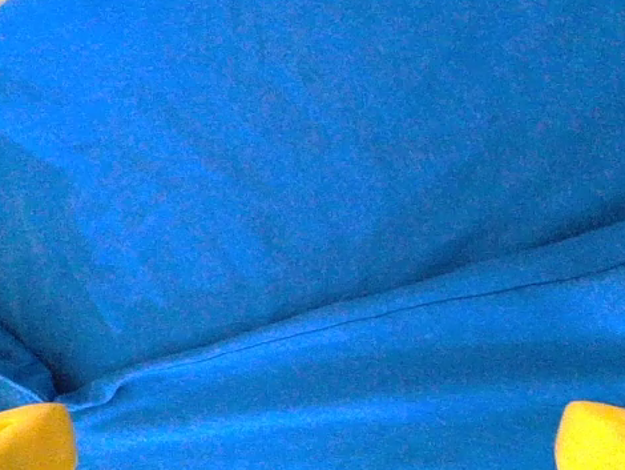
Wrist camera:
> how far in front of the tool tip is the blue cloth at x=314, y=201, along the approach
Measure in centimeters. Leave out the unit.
13.7
